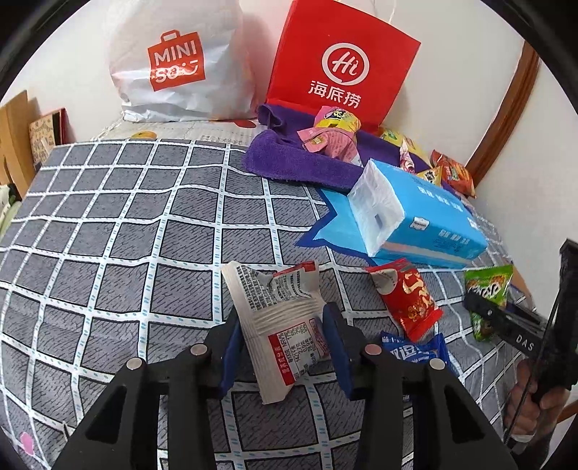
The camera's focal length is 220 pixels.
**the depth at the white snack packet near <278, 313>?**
From the viewpoint of this photo, the white snack packet near <278, 313> is 4.2 inches away.

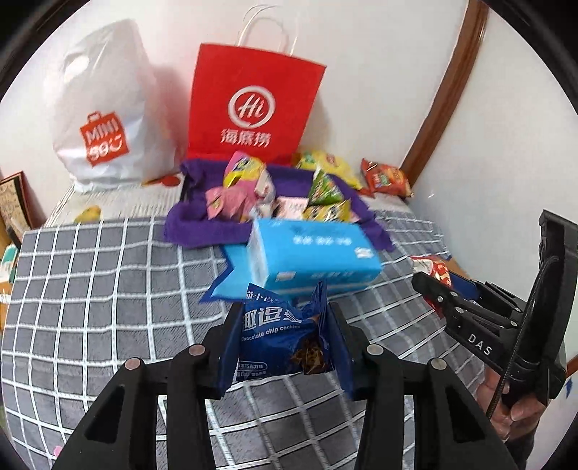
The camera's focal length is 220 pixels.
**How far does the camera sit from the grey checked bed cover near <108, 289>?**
The distance between the camera and the grey checked bed cover near <108, 289> comes out to 7.7 inches.

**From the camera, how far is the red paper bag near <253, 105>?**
Measured from the camera, the red paper bag near <253, 105> is 13.3 inches away.

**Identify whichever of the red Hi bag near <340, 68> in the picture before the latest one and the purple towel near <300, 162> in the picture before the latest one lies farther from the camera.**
Between the red Hi bag near <340, 68> in the picture before the latest one and the purple towel near <300, 162> in the picture before the latest one, the greater distance from the camera belongs to the red Hi bag.

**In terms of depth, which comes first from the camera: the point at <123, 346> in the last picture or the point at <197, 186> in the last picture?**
Of the point at <123, 346> in the last picture and the point at <197, 186> in the last picture, the shallower in depth is the point at <123, 346> in the last picture.

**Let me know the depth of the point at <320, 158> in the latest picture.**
From the lens, the point at <320, 158> in the latest picture is about 19.9 inches away.

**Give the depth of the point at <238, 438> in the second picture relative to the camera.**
In camera coordinates, the point at <238, 438> in the second picture has a depth of 5.3 inches.

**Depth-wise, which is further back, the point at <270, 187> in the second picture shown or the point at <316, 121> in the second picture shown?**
Of the point at <270, 187> in the second picture shown and the point at <316, 121> in the second picture shown, the one farther from the camera is the point at <316, 121> in the second picture shown.

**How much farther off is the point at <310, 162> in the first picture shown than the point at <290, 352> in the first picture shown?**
From the camera, the point at <310, 162> in the first picture shown is more distant than the point at <290, 352> in the first picture shown by 4.0 inches.

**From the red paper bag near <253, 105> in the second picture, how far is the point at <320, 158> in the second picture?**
The Euclidean distance from the red paper bag near <253, 105> in the second picture to the point at <320, 158> in the second picture measures 8.9 inches.

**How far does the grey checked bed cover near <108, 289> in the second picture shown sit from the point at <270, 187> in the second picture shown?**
In the real scene, the point at <270, 187> in the second picture shown and the grey checked bed cover near <108, 289> in the second picture shown are separated by 10.2 inches, point to point.

